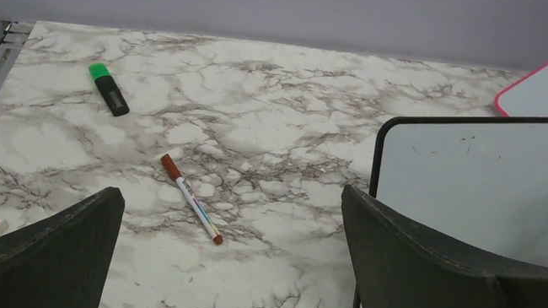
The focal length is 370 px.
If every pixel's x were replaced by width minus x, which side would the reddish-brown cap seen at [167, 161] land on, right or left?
Right
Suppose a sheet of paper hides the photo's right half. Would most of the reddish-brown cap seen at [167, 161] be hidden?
No
